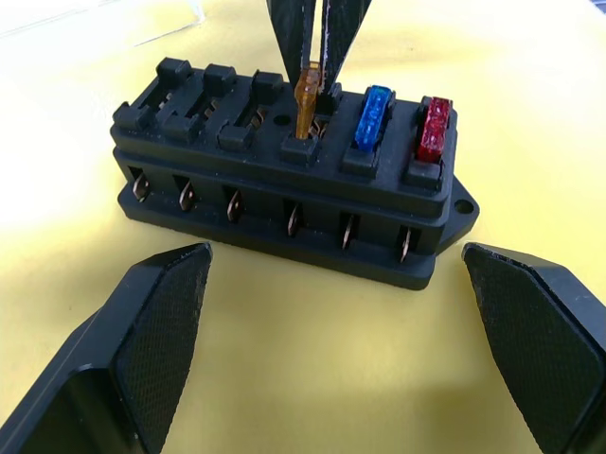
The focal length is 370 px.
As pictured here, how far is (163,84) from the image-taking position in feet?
0.38

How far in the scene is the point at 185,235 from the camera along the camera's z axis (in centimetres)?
11.7

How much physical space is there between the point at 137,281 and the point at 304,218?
48mm

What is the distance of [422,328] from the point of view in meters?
0.10

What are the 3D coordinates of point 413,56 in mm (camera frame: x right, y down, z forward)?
(50, -76, 170)

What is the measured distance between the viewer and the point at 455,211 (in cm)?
10.8

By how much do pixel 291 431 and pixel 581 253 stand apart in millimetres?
95

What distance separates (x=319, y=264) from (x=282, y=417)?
1.61 inches

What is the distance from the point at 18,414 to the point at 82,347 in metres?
0.01

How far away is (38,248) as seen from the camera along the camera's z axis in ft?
0.38

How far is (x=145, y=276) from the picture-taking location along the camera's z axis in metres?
0.07

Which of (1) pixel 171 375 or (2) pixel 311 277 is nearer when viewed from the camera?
(1) pixel 171 375

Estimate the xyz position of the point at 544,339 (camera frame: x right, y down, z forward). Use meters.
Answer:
(0.044, 0.021, 0.068)

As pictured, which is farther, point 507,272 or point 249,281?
point 249,281

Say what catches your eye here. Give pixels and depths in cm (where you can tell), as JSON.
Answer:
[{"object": "clear cover", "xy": [96, 17]}, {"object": "blue fuse", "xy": [376, 113], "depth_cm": 9.5}, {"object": "black fuse box", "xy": [285, 199], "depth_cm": 9.9}, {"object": "red fuse", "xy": [436, 128], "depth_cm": 9.1}]

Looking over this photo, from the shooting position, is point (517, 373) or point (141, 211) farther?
point (141, 211)

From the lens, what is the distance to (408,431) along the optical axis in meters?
0.08

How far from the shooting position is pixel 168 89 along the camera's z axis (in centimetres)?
11.5
